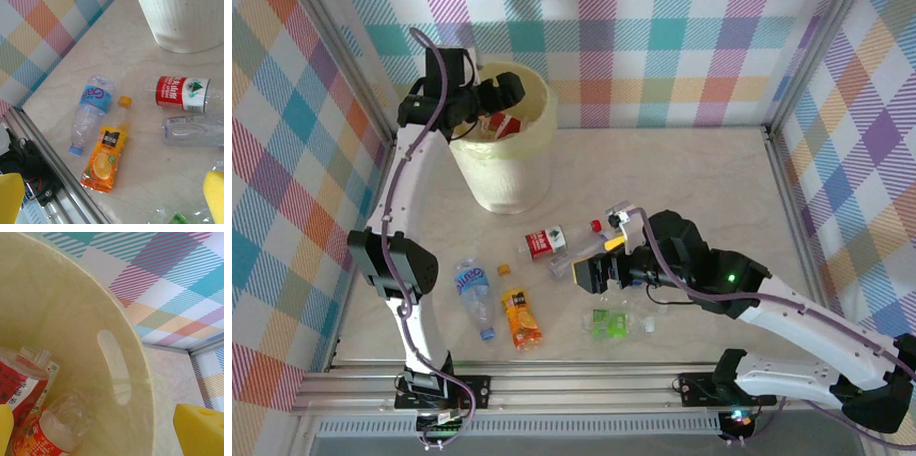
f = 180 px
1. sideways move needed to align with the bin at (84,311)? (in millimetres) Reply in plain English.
Maybe 9 mm left.
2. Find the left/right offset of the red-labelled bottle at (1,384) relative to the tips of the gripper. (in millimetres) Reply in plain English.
Roughly 85 mm left.
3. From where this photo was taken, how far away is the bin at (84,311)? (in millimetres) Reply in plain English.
Around 215 mm.
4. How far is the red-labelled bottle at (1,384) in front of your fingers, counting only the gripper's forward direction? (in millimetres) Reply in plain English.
About 68 mm along the axis.
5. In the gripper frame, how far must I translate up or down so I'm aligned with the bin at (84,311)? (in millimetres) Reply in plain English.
Move 13 mm up.
